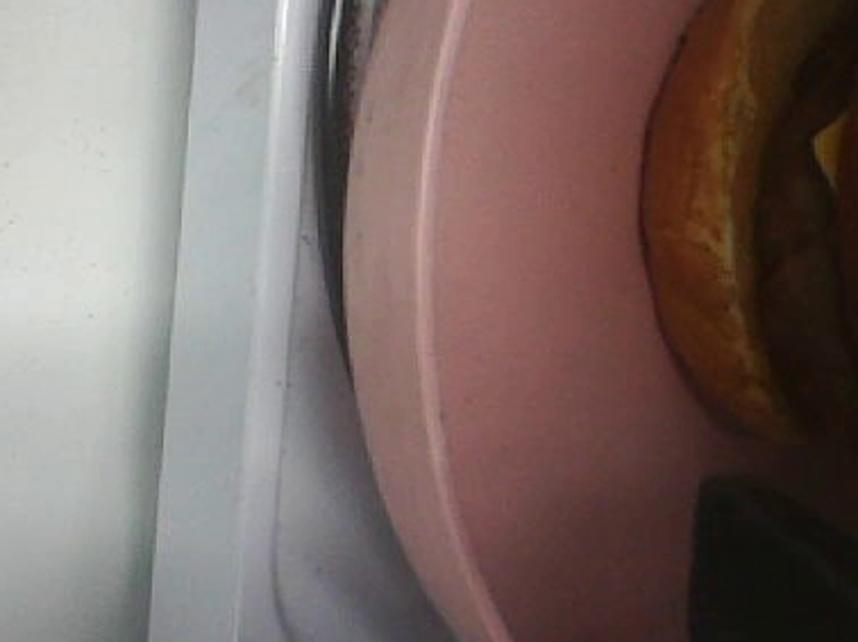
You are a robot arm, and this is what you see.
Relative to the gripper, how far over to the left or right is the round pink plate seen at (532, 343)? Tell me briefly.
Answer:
Should be 0.049 m right.
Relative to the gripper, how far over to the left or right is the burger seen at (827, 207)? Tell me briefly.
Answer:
Should be 0.094 m right.
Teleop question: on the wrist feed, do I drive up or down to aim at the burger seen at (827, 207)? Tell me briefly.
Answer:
Camera frame says up.
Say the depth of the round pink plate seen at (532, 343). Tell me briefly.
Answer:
0.215 m.
